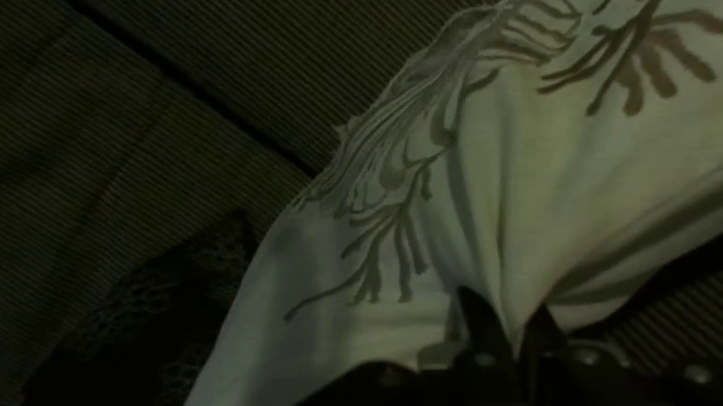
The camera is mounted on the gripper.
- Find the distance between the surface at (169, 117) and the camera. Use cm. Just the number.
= 57.7
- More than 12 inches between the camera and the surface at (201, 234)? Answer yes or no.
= yes
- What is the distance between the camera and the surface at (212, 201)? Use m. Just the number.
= 0.585
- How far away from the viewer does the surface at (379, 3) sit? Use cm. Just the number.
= 54.5
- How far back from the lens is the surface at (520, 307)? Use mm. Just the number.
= 149
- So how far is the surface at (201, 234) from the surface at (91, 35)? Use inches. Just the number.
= 7.2
